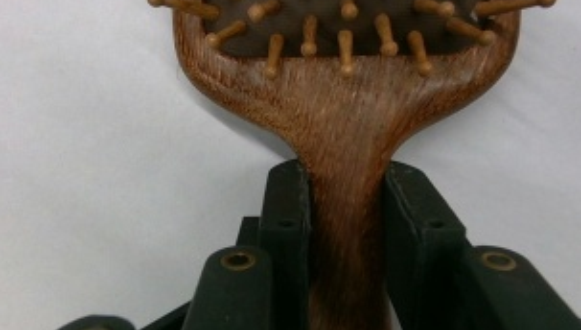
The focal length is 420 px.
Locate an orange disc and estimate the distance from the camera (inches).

orange disc not visible

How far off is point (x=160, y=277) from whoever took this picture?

approx. 4.4 inches

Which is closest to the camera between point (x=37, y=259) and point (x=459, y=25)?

point (x=459, y=25)

